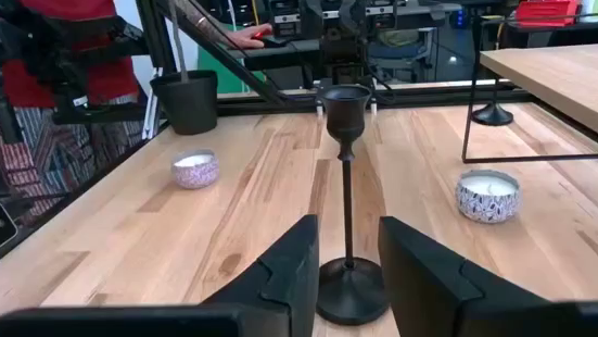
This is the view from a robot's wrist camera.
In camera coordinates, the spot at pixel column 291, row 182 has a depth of 473 millimetres.
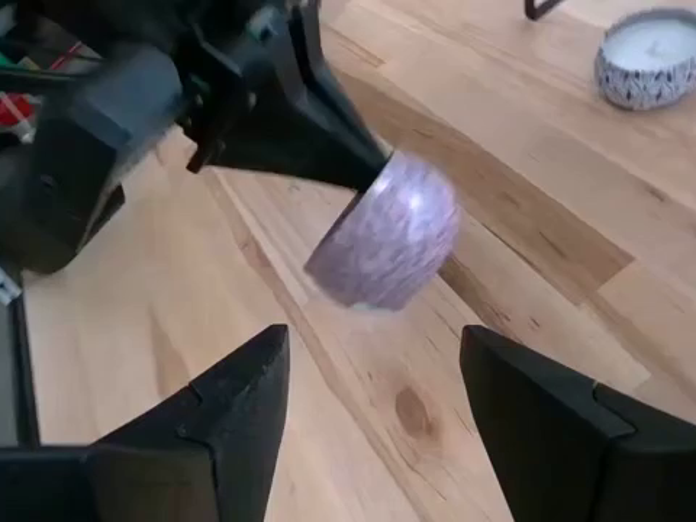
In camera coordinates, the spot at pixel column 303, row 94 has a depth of 173 millimetres.
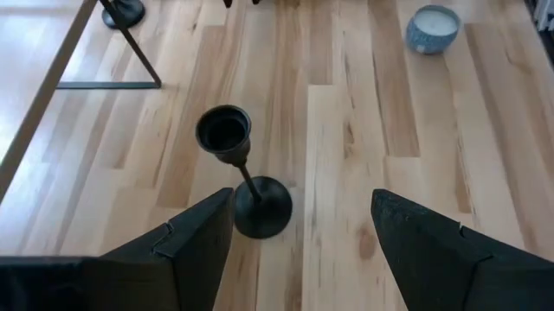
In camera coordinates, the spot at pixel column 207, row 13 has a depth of 448 millimetres.
